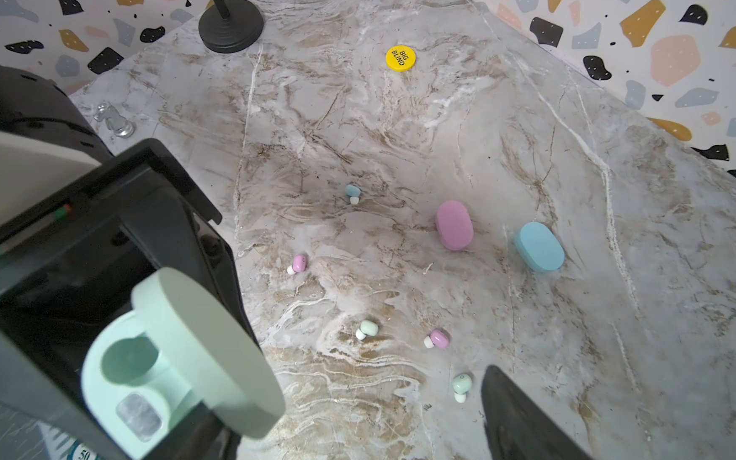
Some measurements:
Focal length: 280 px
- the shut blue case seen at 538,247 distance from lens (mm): 346
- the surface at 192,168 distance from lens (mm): 426
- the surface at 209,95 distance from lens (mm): 467
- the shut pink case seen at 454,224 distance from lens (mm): 358
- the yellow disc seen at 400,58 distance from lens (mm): 469
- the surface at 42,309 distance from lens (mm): 108
